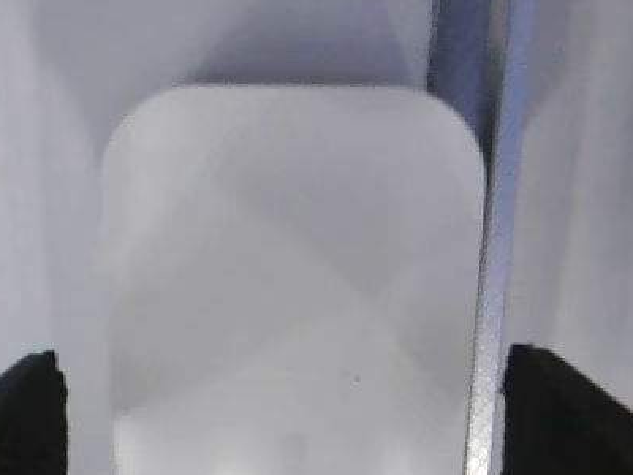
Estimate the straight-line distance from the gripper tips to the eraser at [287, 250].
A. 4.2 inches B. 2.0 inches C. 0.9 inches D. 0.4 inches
C
